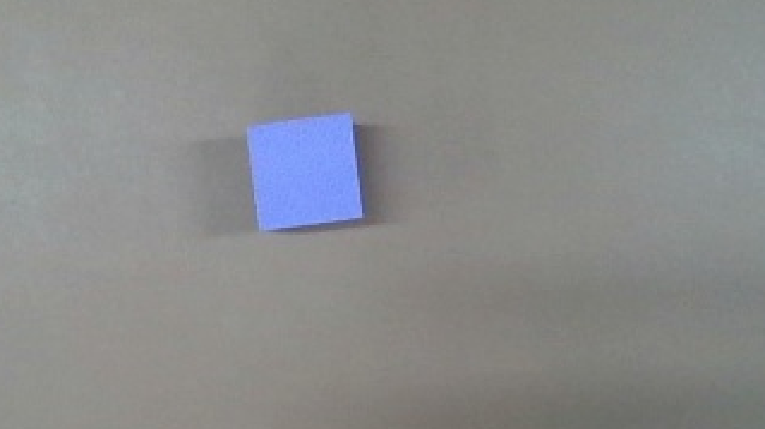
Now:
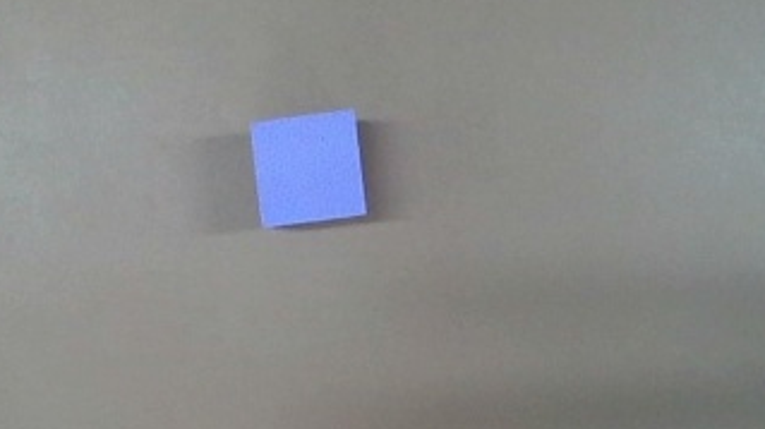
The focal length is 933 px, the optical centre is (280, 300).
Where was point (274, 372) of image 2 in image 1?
[271, 375]
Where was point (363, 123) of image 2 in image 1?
[359, 126]
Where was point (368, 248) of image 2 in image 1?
[364, 251]
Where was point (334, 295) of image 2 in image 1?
[331, 298]
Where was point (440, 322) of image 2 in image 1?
[436, 325]
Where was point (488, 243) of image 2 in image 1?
[484, 246]
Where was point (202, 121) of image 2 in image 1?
[199, 124]
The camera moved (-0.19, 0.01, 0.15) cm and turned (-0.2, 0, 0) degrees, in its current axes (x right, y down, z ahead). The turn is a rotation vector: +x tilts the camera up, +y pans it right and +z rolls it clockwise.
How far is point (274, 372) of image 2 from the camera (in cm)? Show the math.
Match in image 1: (271, 375)
Lens distortion: small
Without the rotation = (271, 375) rotated by (0.2, 0, 0) degrees = (271, 372)
Disparity in x = 271 - 274 = -3 px, too small to triangulate
Depth by eye ≈ 60.0 cm
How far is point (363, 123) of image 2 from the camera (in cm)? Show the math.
Match in image 1: (359, 126)
Lens distortion: small
Without the rotation = (359, 126) rotated by (0.2, 0, 0) degrees = (359, 123)
Disparity in x = 359 - 363 = -4 px, too small to triangulate
Depth by eye ≈ 58.4 cm
